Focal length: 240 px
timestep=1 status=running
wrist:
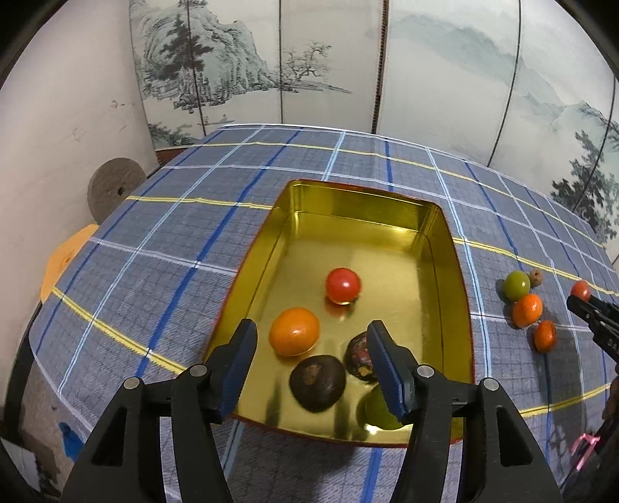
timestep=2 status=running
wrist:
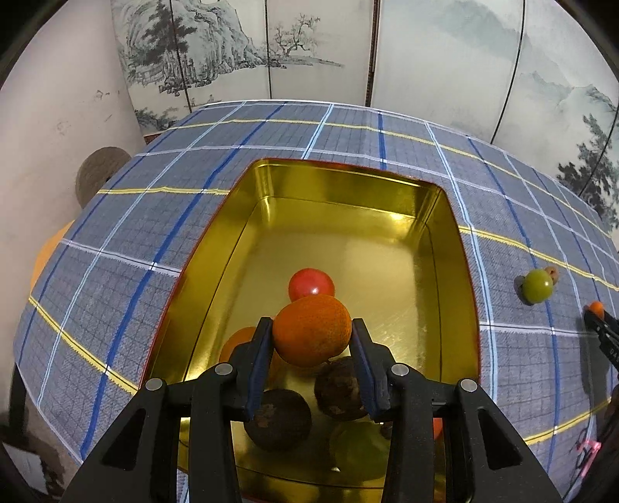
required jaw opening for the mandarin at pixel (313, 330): 37 millimeters.
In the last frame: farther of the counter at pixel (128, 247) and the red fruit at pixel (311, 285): The counter.
